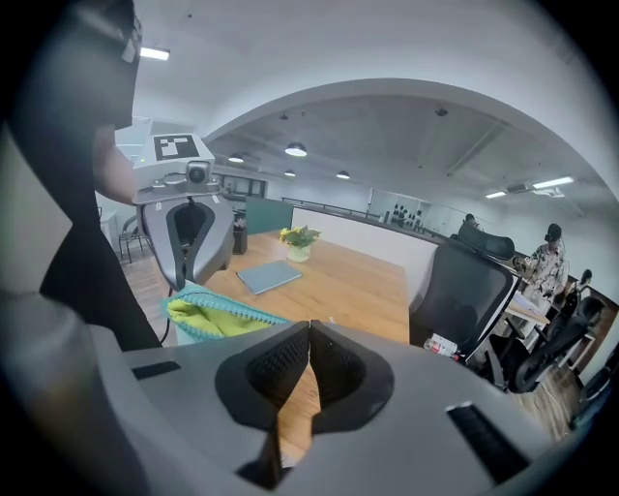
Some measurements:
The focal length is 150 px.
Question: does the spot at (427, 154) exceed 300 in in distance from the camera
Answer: no

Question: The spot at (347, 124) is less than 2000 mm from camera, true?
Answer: no

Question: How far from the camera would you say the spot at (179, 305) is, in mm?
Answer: Close to 66 mm.

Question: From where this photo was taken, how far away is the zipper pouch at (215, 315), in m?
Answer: Approximately 0.080 m.

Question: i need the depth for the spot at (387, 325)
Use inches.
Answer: 15.2 in, roughly.

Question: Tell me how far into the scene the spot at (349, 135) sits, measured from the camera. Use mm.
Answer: 3375 mm or so.

